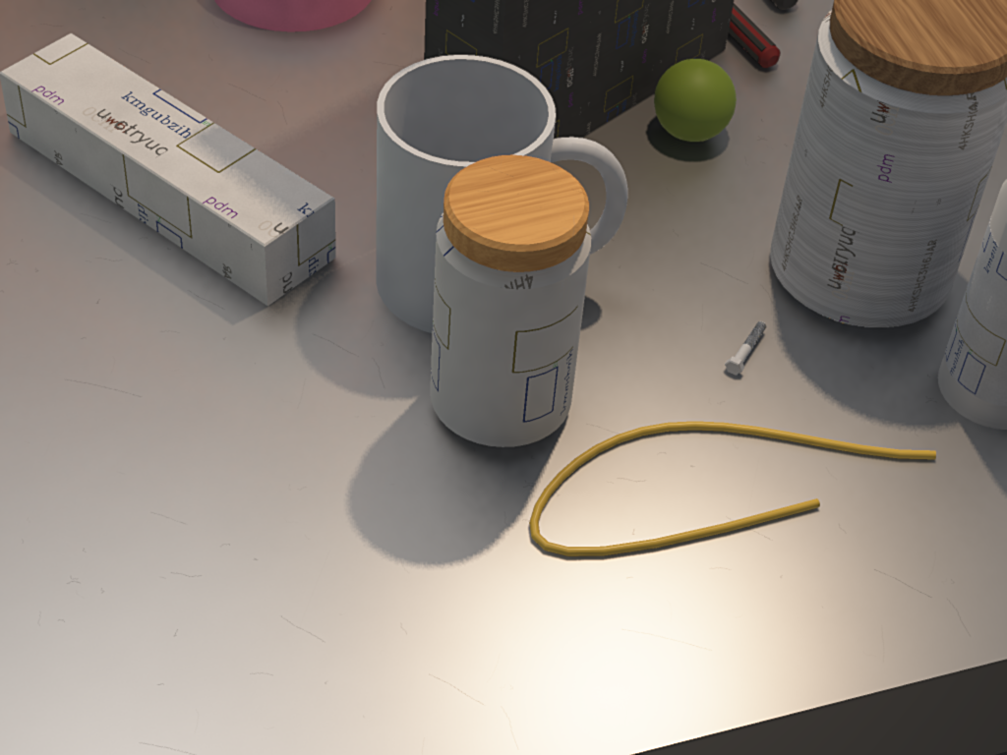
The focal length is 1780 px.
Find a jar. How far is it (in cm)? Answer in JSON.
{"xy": [508, 299], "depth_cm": 71.3}
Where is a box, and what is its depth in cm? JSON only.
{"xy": [171, 167], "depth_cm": 84.3}
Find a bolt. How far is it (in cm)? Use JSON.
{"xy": [744, 350], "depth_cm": 82.7}
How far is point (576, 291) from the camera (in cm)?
73.0
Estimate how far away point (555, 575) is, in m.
0.739
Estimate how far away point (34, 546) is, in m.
0.734
